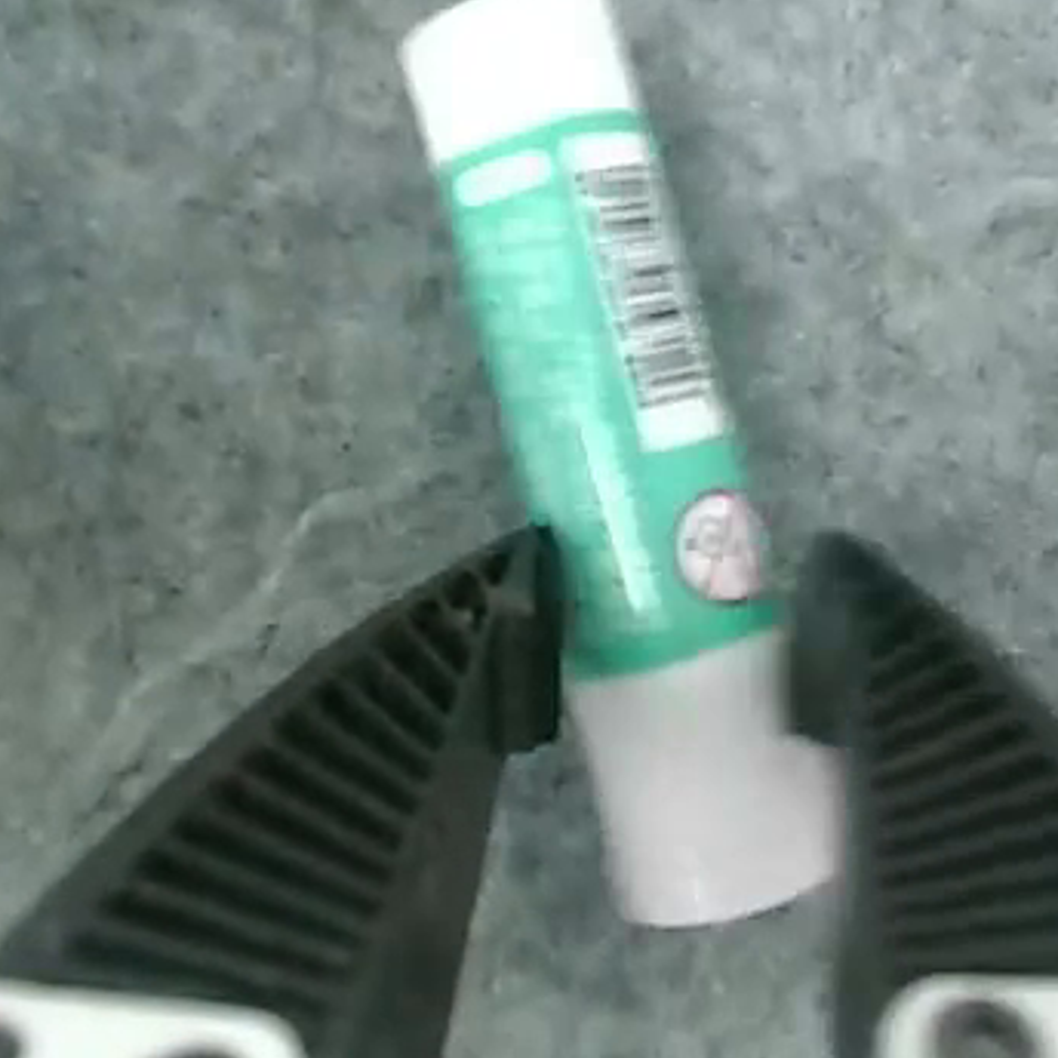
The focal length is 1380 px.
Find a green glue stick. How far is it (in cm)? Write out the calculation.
Location: (585, 385)
Edges: (517, 480), (732, 424)
Size in the image = sqrt((732 - 517)**2 + (480 - 424)**2) = 222 px
Real size ~ 2.0 cm
Depth = focal length * real size / size in the image = 1380 * 2.0 / 222 = 12.4 cm
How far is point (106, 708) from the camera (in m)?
0.13
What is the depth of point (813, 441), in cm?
14.0
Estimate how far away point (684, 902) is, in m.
0.12
